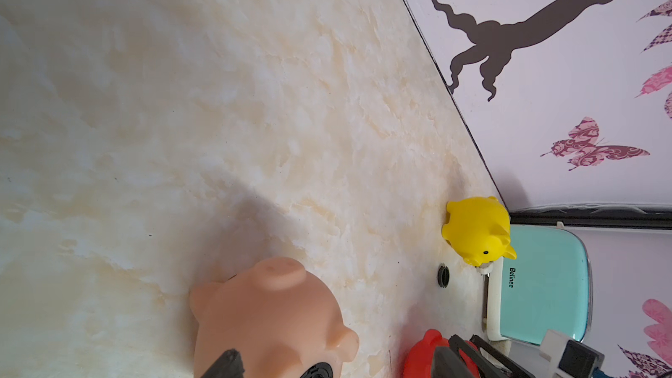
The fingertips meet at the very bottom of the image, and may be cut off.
How far is the peach-pink glossy plastic pig-shaped bank at (273, 315) from the end of the gripper fingers?

About 8.1 centimetres

